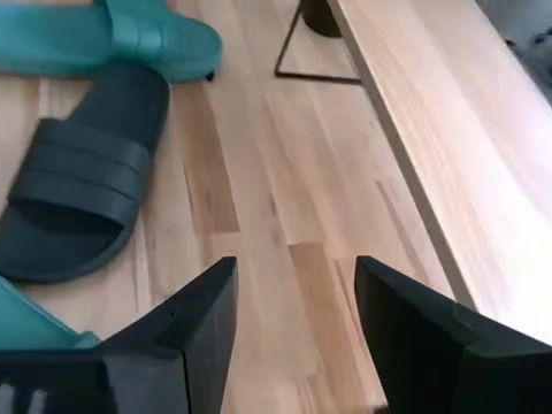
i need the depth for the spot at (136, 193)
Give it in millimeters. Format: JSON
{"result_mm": 302}
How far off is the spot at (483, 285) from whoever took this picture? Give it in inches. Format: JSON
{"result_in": 9.0}
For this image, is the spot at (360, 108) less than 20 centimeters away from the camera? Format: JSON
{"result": false}
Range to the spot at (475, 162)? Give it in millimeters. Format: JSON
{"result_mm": 288}
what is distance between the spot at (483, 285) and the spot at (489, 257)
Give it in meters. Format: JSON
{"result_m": 0.024}
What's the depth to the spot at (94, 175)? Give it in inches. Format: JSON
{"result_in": 11.0}
